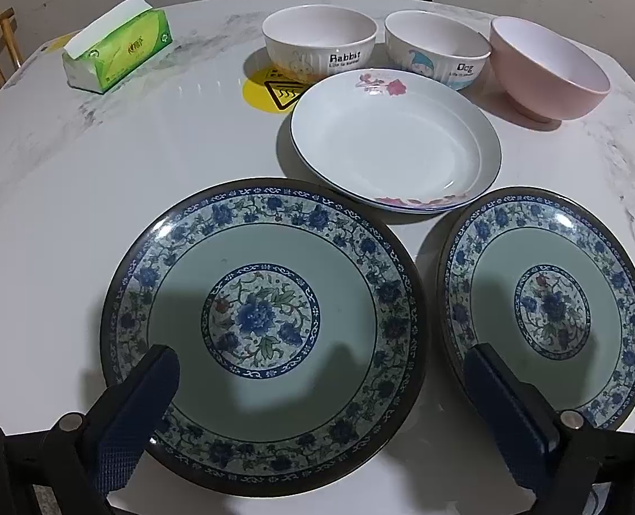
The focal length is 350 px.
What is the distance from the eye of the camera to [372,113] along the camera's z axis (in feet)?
0.967

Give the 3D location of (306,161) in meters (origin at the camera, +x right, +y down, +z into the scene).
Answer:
(-0.008, -0.066, 0.231)

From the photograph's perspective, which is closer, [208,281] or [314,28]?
[208,281]

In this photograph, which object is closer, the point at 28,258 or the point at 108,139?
the point at 28,258

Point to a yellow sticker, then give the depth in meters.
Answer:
(271, 93), 0.321 meters

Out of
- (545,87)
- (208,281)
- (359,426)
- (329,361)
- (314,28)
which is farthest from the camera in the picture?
(314,28)

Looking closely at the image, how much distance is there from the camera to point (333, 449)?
16.1 centimetres

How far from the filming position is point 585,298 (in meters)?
0.207

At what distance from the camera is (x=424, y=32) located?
1.067 feet

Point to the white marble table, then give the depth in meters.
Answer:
(42, 203), 0.258 meters

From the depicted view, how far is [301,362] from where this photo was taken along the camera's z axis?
193 mm

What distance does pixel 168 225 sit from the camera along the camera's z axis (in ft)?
0.722

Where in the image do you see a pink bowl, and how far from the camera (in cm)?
[548, 70], 22.9 cm

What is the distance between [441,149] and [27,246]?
15.08 inches

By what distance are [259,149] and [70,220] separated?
180 millimetres

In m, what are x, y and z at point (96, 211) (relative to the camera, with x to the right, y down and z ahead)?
(-0.188, -0.038, 0.251)

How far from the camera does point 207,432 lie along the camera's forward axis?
169mm

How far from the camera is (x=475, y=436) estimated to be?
0.572 feet

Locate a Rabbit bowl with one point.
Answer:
[319,42]

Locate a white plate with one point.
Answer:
(395, 141)

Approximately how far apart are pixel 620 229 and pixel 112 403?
0.394 m

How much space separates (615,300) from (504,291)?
11.2cm

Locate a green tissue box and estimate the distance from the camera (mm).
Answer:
[118, 48], 317 mm
